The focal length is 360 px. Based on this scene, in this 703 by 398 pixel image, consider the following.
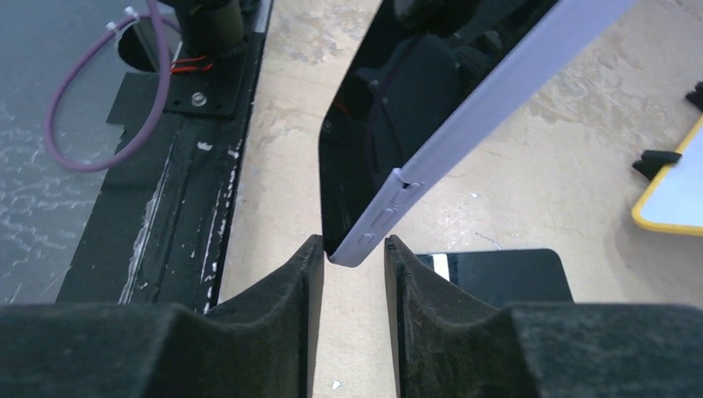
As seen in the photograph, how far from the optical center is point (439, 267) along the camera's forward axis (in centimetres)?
30.5

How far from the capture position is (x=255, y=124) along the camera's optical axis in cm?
36.2

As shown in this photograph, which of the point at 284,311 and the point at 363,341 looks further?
the point at 363,341

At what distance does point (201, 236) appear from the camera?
11.91 inches

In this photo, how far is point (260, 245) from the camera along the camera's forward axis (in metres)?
0.31

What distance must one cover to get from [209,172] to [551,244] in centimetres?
32.4

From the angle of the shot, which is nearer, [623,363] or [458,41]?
[623,363]

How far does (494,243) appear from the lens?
330 millimetres

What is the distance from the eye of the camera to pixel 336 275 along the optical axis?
302mm

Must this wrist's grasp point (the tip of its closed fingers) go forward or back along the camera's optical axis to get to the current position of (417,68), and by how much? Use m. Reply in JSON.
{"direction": "back", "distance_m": 0.053}

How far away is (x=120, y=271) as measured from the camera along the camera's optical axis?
0.916 ft

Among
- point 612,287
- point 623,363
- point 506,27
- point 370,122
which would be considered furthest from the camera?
point 612,287

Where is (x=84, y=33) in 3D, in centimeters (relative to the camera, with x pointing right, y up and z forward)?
(-29.5, 18.4, 38.2)

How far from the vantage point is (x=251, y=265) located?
0.30 m

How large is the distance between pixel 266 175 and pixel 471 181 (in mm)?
199

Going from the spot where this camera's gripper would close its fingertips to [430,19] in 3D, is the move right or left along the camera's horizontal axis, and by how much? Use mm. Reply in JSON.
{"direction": "right", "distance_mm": 20}

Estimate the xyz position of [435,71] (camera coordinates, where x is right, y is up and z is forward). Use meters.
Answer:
(0.019, 0.033, 0.088)

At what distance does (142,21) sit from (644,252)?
0.57 metres

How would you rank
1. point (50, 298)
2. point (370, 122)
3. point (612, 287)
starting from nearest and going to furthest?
point (370, 122)
point (50, 298)
point (612, 287)

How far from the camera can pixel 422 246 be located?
1.053 feet

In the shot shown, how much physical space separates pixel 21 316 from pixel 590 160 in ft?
1.49

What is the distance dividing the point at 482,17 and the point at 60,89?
0.42m

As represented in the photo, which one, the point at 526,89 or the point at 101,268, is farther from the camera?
the point at 101,268

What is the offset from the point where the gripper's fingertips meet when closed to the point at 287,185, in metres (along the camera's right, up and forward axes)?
(-0.064, 0.033, 0.186)

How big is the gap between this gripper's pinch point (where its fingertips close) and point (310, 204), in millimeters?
185

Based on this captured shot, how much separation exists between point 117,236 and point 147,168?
0.217 feet

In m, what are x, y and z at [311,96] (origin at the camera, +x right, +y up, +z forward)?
(-0.050, 0.116, 0.384)
